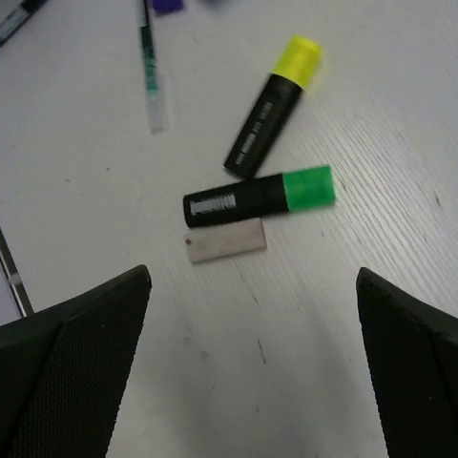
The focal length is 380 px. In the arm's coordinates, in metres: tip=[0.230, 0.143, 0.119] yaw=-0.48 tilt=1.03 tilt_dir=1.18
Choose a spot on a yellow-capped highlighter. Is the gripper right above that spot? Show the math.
Yellow-capped highlighter: pixel (293, 72)
Spot straight below the gripper: (281, 281)
Gap right in the picture ~ 0.010 m
Gap up in the picture ~ 0.141 m
Picture right, in the arm's axes = (cos(yaw), sin(yaw)) = (cos(-0.48), sin(-0.48)) = (0.887, -0.462)
Picture up, in the arm's axes = (-sin(yaw), cos(yaw)) = (0.462, 0.887)
Move = gap right * picture right + gap up * picture up = 0.010 * (0.887, -0.462) + 0.141 * (0.462, 0.887) = (0.074, 0.120) m
New position = tip + move = (0.230, 0.143) + (0.074, 0.120) = (0.304, 0.263) m
Length of the move = sqrt(0.074**2 + 0.120**2) = 0.141 m
Lined up (within 0.02 m)? 0.141 >= 0.02, so no
